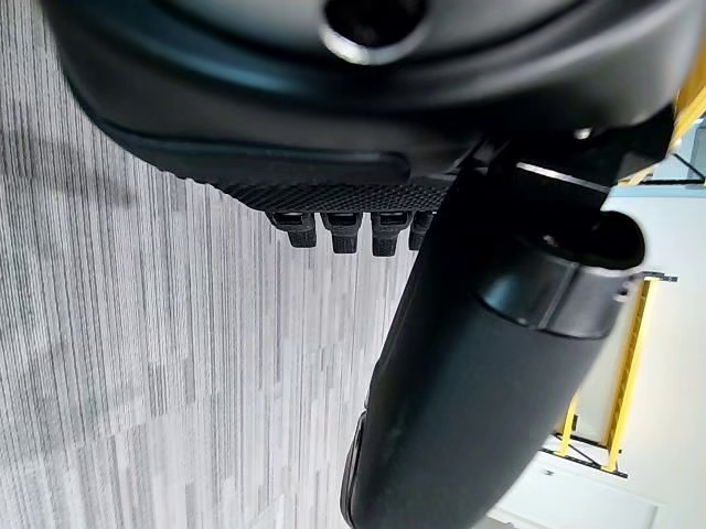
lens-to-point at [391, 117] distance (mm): 49
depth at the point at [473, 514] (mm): 77
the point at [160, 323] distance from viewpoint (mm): 664
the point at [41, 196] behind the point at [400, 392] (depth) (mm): 416
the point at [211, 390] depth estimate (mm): 793
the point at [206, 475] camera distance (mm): 823
